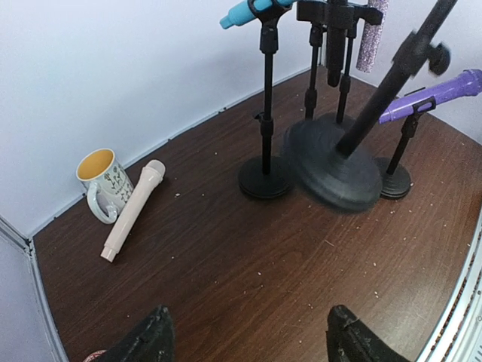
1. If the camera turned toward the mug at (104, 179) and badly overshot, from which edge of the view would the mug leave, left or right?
right
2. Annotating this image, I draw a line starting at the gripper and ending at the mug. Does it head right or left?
left
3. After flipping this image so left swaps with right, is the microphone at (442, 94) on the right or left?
left
